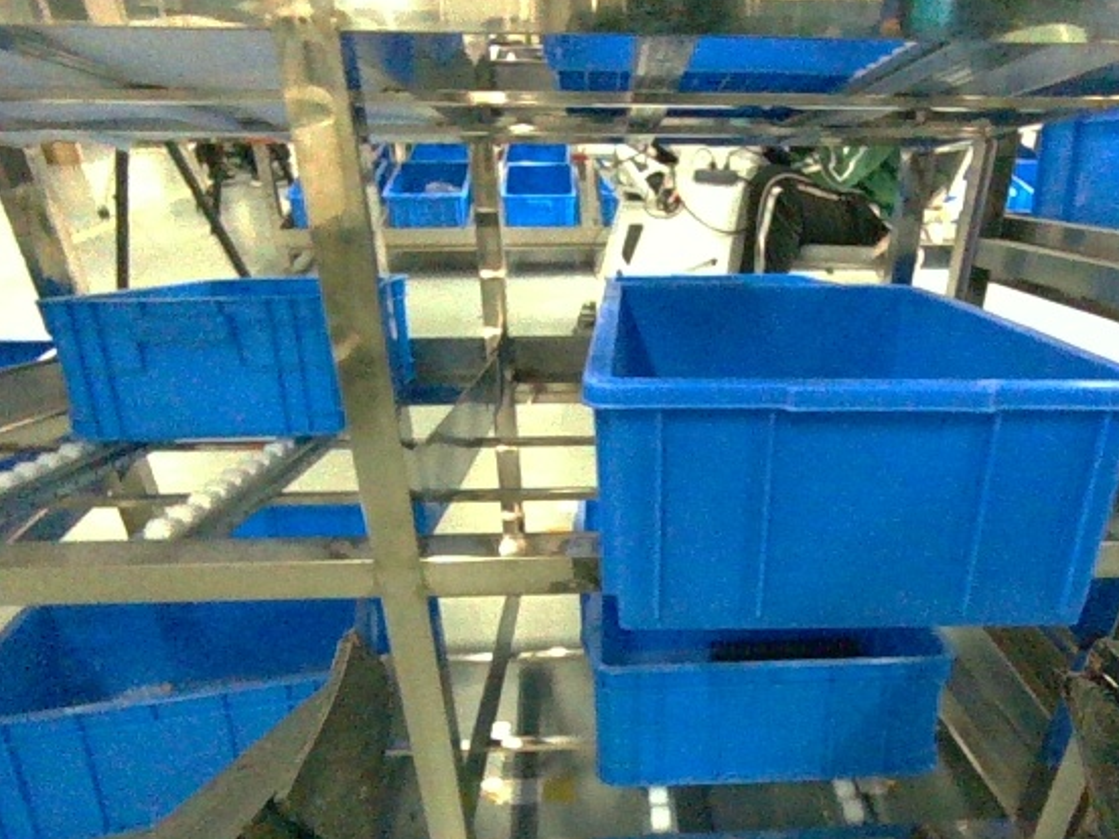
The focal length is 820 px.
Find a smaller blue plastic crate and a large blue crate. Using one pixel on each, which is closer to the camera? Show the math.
Smaller blue plastic crate: pixel (698, 708), depth ≈ 94.3 cm
Large blue crate: pixel (830, 454), depth ≈ 49.2 cm
Depths: 49.2 < 94.3
Closer to the camera: large blue crate
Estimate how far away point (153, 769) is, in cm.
87.3
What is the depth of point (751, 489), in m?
0.498
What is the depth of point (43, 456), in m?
0.894
